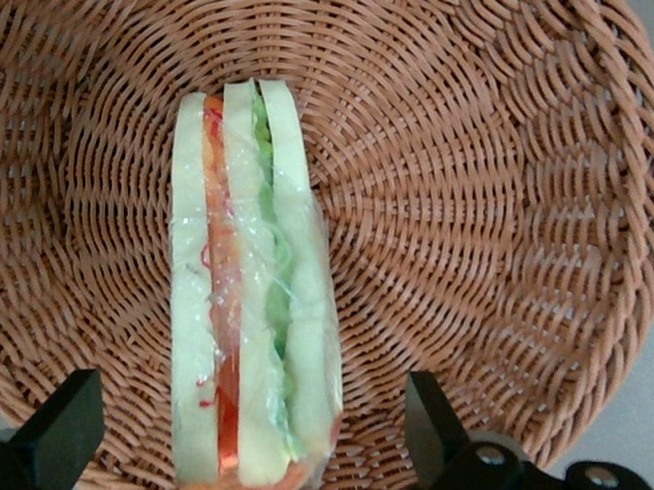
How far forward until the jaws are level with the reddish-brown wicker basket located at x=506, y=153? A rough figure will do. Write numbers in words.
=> seven centimetres
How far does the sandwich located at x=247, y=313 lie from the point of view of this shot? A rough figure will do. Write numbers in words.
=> fifteen centimetres
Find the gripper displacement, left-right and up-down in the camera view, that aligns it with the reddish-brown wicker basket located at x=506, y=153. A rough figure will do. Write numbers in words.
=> ten centimetres to the right, seven centimetres up
